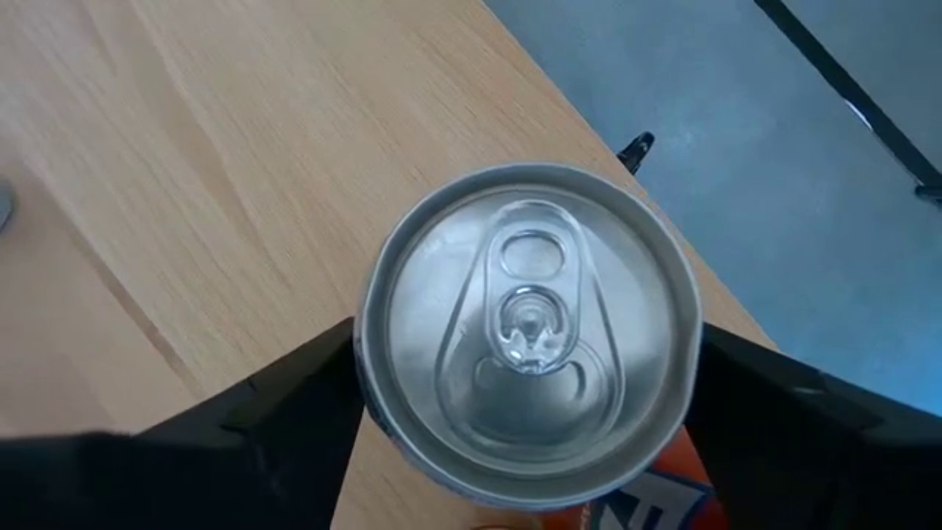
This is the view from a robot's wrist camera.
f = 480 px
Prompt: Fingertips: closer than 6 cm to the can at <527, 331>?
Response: Yep.

